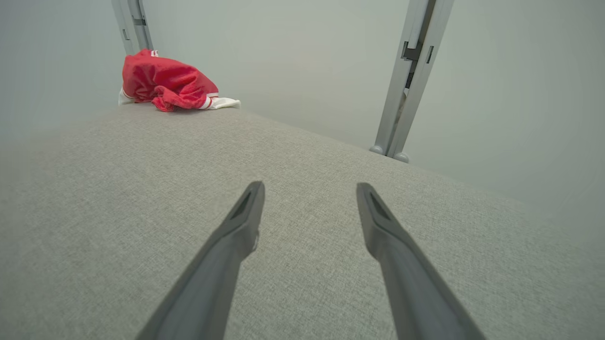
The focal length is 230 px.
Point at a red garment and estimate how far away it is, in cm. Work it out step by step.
Pixel: (164, 81)
Opposite edges: (123, 69), (210, 98)
Size in the image = √((210 − 123)² + (98 − 69)²) = 92 px
Actual size ≈ 17.2 cm
Distance from the camera = focal length × actual size ÷ size in the image = 230 × 17.2 ÷ 92 = 43.0 cm
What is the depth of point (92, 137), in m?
0.354
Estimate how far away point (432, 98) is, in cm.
53.8
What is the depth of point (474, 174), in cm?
56.2
